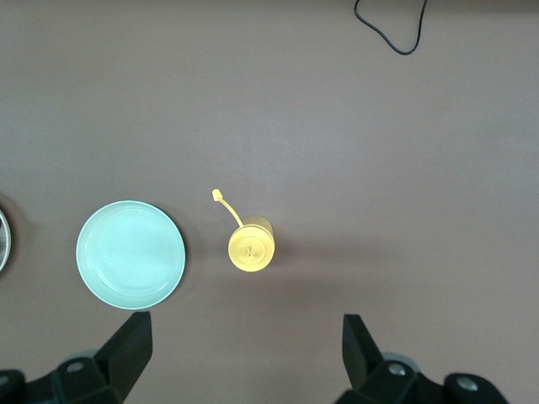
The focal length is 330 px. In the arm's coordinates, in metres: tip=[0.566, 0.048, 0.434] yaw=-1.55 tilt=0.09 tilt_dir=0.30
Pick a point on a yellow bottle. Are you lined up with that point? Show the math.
Yellow bottle: pixel (251, 244)
Going straight down, the gripper lands at: (266, 243)
Gap right in the picture ≈ -0.020 m
Gap up in the picture ≈ -0.001 m
Picture right, in the arm's axes = (cos(yaw), sin(yaw)) = (cos(-1.55), sin(-1.55)) = (0.021, -1.000)
Picture up, in the arm's axes = (-sin(yaw), cos(yaw)) = (1.000, 0.021)
Move = gap right × picture right + gap up × picture up = -0.020 × (0.021, -1.000) + (-0.001) × (1.000, 0.021) = (-0.001, 0.020) m
Goal = tip + move = (0.566, 0.048) + (-0.001, 0.020) = (0.565, 0.068) m
Length of the move = √((-0.001)² + 0.020²) = 0.02002 m
Lined up (within 0.02 m)? 0.02002 ≥ 0.02, so no
